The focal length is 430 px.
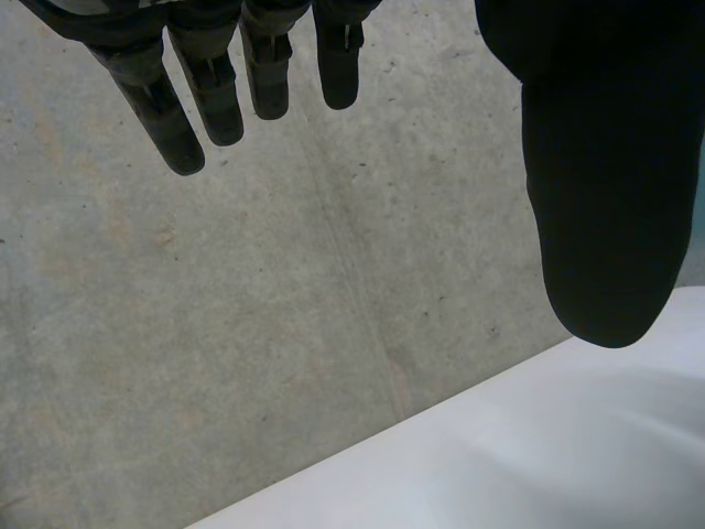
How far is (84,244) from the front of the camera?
1.959 feet

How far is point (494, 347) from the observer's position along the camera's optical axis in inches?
30.55

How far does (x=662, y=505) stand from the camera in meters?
0.395

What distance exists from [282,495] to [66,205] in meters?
0.512

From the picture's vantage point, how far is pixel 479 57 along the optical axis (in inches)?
30.42

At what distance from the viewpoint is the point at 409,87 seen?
0.735 metres

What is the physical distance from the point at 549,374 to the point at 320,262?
425 millimetres

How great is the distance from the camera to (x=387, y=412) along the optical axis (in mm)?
719

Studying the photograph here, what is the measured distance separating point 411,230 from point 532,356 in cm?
33.2

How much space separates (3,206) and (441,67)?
699 mm

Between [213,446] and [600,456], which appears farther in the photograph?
[213,446]

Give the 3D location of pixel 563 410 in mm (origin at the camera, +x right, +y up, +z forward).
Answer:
(290, -197, 594)

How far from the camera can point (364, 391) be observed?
27.89 inches

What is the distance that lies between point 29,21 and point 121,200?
10.30 inches

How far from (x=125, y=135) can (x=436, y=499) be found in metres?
0.638

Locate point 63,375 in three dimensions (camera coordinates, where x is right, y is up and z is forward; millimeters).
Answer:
(-399, -147, 589)

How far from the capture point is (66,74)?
23.30 inches

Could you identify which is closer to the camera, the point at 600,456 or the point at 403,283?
the point at 600,456

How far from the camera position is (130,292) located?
613 mm

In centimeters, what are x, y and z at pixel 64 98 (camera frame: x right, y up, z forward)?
(-39.9, 23.4, 59.1)
